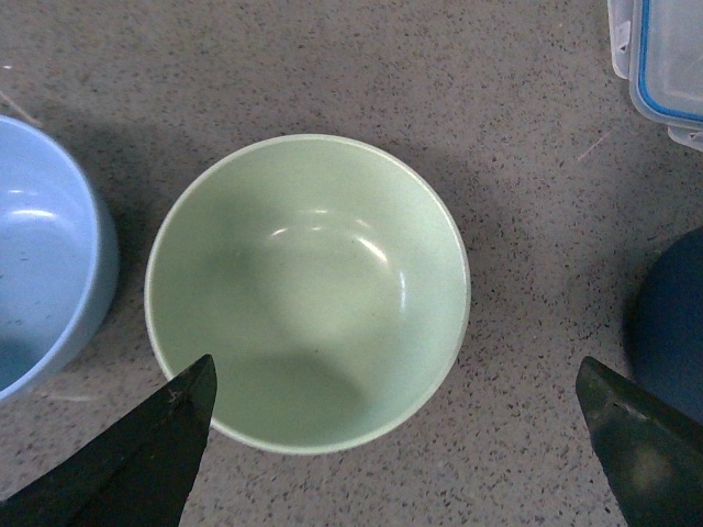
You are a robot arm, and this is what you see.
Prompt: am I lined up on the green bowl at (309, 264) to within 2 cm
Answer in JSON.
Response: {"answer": false}

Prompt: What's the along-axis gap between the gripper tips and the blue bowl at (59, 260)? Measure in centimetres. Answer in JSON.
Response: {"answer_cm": 12.6}

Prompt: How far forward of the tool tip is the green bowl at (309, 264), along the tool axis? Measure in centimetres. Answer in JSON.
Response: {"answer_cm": 12.6}

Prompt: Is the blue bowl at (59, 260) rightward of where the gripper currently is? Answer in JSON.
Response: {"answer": false}

